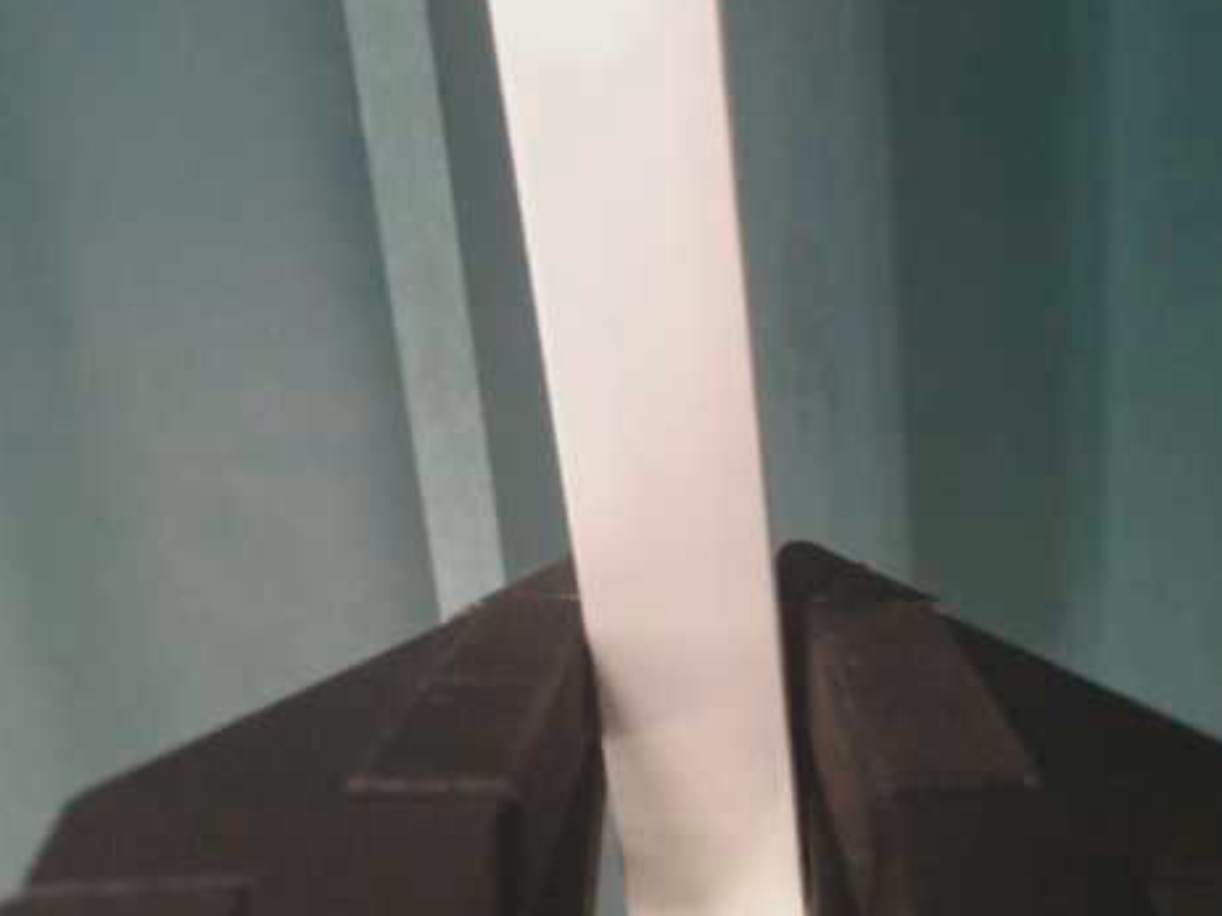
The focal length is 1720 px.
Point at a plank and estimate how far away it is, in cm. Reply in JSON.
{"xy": [613, 188], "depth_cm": 11.6}
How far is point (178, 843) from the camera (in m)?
0.09
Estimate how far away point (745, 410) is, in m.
0.12
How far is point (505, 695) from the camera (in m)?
0.11
